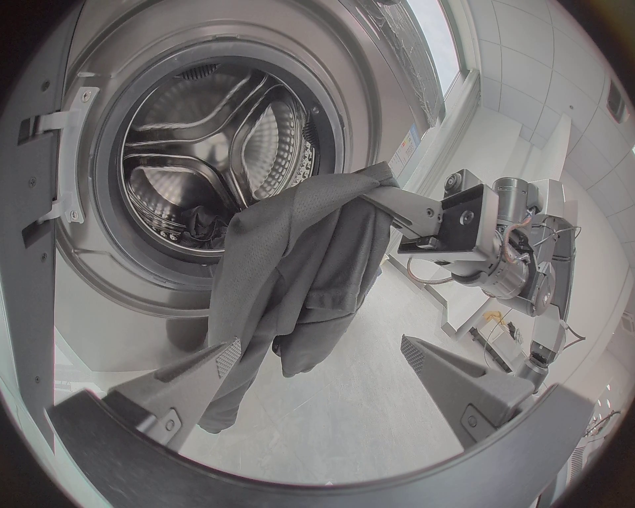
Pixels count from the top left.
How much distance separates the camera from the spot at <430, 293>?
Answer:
228.3 cm
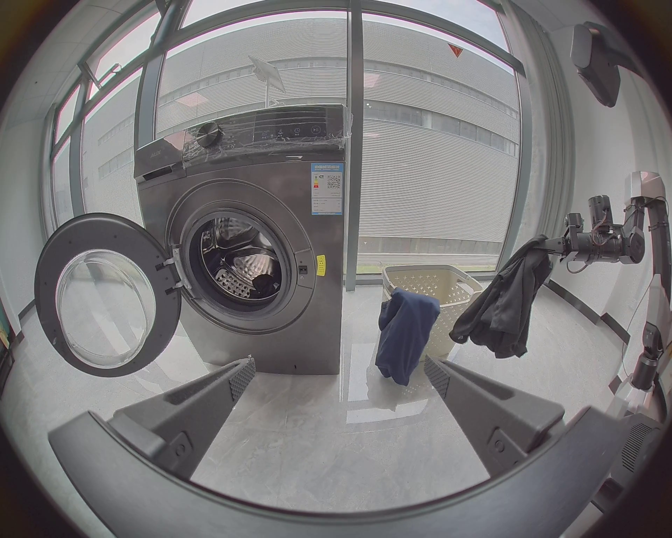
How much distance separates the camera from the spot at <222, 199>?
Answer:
36.5 cm
